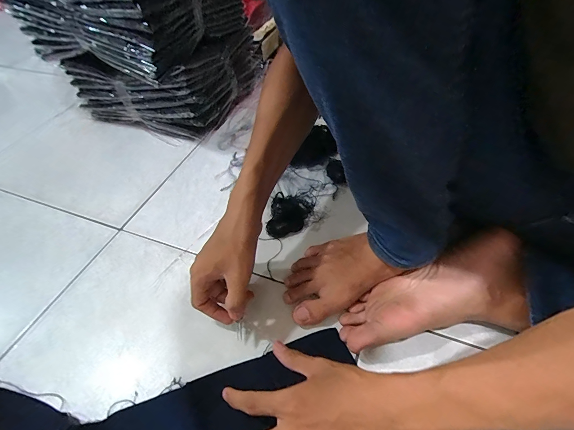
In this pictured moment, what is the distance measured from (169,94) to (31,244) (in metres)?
0.324

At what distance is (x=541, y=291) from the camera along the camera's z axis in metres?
0.313

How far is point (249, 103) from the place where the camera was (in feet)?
2.347

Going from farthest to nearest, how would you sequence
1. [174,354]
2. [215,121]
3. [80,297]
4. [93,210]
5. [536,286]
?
[215,121] > [93,210] > [80,297] > [174,354] > [536,286]

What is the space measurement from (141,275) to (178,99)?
31.8cm

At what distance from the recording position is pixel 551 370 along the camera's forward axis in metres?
0.210

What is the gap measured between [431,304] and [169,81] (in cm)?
51.1

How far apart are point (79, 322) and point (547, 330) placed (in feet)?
1.601

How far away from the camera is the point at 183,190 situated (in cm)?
54.5

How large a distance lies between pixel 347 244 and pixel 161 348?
26.5 centimetres

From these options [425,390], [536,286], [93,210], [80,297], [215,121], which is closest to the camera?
[425,390]

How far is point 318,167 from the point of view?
0.563 m

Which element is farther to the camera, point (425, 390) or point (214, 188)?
point (214, 188)

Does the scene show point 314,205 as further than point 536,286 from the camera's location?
Yes

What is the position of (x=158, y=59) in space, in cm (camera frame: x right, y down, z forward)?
(-20.2, -24.5, 48.7)

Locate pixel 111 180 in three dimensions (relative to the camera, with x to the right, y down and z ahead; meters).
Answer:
(-0.324, -0.063, 0.570)

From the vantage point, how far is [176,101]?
56.1 centimetres

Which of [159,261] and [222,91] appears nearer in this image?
[159,261]

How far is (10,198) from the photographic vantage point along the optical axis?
0.550m

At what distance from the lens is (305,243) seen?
0.456m

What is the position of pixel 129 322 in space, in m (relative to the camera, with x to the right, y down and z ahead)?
(-0.201, 0.137, 0.394)

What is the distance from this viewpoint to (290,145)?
38.3 centimetres

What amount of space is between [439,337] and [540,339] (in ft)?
0.463
